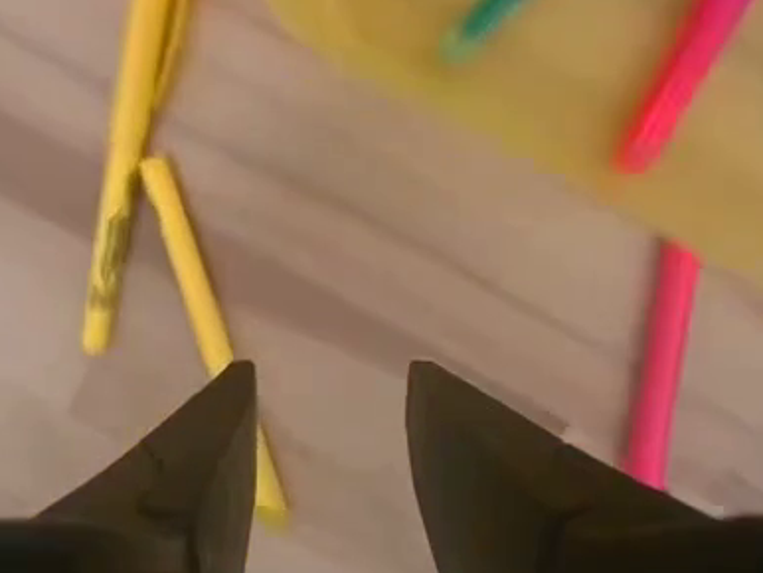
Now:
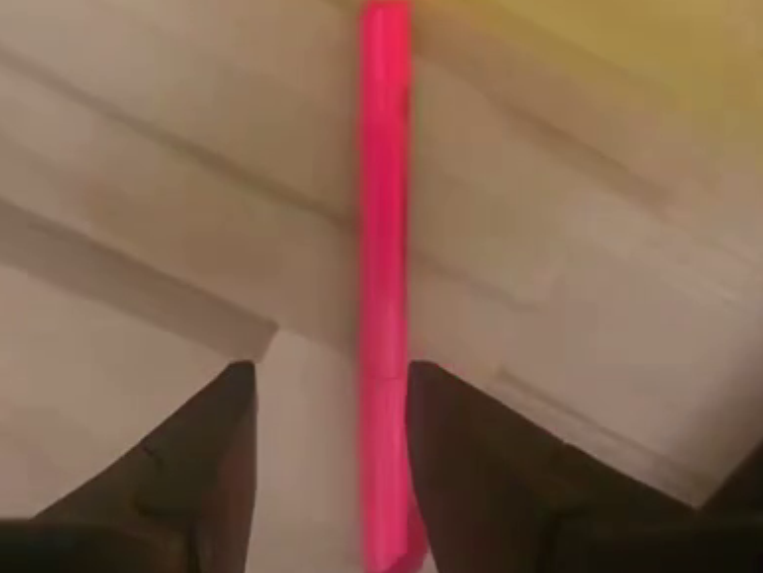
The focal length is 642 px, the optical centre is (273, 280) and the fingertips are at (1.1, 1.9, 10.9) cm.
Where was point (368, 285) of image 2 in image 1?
[645, 407]
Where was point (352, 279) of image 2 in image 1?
[630, 401]
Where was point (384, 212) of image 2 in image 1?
[667, 364]
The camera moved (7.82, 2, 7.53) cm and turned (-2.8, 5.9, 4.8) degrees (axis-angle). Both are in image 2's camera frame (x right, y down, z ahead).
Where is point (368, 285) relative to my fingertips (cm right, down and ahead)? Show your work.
In image 1: (645, 407)
Lens distortion: small
Without the rotation = (645, 407) rotated by (2.8, -5.9, -4.8) degrees = (567, 342)
Shift in x = 567 - 368 = 199 px
Pixels from centre = 567 - 273 = 294 px
Depth = (focal length * move right - pixels from centre * move ahead) / shift = (642 * 7.82 - 294 * 7.53) / 199 = (5020.44 - 2213.82) / 199 = 2806.62 / 199 = 14.1 cm
Right of the camera = (x - centre x) * depth / focal length = (368 - 273) * 14.1 / 642 = 2.1 cm
Down from the camera = (y - centre y) * depth / focal length = (285 - 280) * 14.1 / 642 = 0.1 cm
Offset = (right, down, depth) - fingertips = (2.1, 0.1, 14.1) - (1.1, 1.9, 10.9) = (1.0, -1.8, 3.2) cm
If I closed now, would that point be between the fingertips? no
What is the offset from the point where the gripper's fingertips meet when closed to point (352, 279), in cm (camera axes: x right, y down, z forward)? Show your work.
In image 1: (630, 401)
Lens distortion: small
Without the rotation = (630, 401) rotated by (2.8, -5.9, -4.8) degrees = (553, 338)
Shift in x = 553 - 352 = 201 px
Pixels from centre = 553 - 273 = 280 px
Depth = (focal length * move right - pixels from centre * move ahead) / shift = (642 * 7.82 - 280 * 7.53) / 201 = (5020.44 - 2108.4) / 201 = 2912.04 / 201 = 14.5 cm
Right of the camera = (x - centre x) * depth / focal length = (352 - 273) * 14.5 / 642 = 1.8 cm
Down from the camera = (y - centre y) * depth / focal length = (279 - 280) * 14.5 / 642 = 0.0 cm
Offset = (right, down, depth) - fingertips = (1.8, 0.0, 14.5) - (1.1, 1.9, 10.9) = (0.7, -1.9, 3.6) cm
If I closed now, would that point be between the fingertips? no
